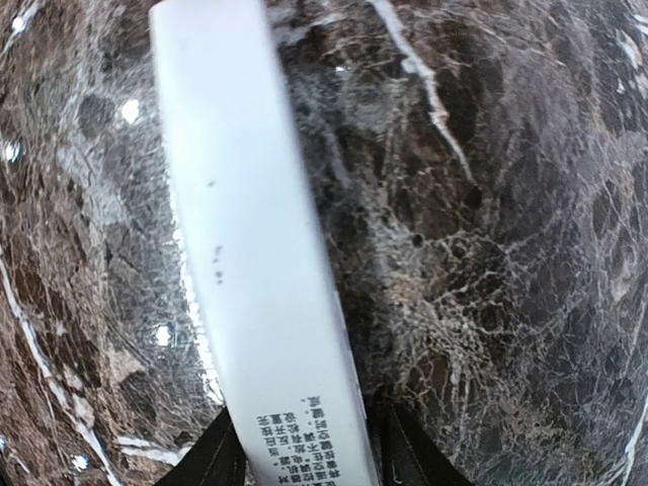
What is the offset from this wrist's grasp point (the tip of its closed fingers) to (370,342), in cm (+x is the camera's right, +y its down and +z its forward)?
(1.5, -2.4, 0.2)

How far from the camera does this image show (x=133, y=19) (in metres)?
0.09

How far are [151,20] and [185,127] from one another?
0.03 metres

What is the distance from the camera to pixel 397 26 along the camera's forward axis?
3.45 inches

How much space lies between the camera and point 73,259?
99mm

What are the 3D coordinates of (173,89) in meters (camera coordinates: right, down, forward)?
(-0.031, -0.034, 0.068)

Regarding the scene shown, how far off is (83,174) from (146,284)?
0.143 feet

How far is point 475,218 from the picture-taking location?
91 mm

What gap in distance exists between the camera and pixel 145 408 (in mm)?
102

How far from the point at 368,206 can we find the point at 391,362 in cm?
4.6

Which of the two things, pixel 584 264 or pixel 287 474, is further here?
pixel 584 264

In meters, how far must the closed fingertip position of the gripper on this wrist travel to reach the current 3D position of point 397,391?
0.03

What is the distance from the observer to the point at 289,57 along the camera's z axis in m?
0.09

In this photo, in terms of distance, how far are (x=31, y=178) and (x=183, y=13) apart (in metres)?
0.09

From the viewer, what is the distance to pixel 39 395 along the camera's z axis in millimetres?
106

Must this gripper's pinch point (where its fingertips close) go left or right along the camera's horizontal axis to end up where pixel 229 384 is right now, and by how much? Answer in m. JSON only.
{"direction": "left", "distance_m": 0.019}

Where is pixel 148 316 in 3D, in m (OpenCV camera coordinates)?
(-0.052, 0.023, 0.099)

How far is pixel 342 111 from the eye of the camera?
9.1 cm

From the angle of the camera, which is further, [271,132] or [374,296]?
[374,296]

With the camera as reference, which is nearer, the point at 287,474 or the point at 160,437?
the point at 287,474

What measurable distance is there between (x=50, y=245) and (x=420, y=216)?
0.408 ft

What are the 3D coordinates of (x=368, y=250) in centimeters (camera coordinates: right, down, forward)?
(1.5, 0.2, 9.4)

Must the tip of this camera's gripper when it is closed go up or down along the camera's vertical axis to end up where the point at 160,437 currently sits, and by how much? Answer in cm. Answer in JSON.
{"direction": "down", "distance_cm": 1.8}

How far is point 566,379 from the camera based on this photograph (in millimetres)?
93
